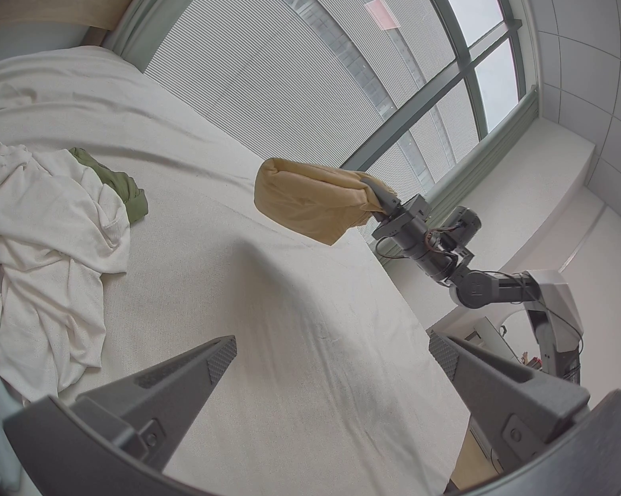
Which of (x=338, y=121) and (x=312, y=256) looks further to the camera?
(x=338, y=121)

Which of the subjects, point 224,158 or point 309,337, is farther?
point 224,158

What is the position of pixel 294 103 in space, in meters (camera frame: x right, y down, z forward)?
(-0.106, -0.818, 1.006)

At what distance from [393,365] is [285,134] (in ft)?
4.075

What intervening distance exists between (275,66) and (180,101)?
20.09 inches

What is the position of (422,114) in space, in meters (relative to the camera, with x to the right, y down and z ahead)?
(0.767, -0.926, 1.132)

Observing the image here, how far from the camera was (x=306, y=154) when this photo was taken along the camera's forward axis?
4.142ft

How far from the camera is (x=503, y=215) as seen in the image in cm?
142.9

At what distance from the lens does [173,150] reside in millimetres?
443

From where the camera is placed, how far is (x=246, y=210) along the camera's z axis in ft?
1.759

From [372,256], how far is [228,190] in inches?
39.40

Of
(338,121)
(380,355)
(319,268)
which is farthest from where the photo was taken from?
(338,121)

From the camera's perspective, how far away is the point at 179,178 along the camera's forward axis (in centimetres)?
40.2

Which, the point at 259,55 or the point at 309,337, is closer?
the point at 309,337

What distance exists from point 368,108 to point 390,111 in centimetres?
19.2

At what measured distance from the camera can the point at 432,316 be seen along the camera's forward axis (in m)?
1.696

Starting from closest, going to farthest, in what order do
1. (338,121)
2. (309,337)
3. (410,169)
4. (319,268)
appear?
(309,337)
(319,268)
(338,121)
(410,169)

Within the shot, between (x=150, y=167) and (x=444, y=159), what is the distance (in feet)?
6.458

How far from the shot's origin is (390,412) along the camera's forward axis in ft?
1.152

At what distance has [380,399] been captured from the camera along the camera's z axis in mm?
367

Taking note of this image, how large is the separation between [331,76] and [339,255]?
1.018m

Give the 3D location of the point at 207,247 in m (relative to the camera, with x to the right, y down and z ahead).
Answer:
(-0.184, 0.000, 0.350)

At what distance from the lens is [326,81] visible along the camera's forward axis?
0.961 metres
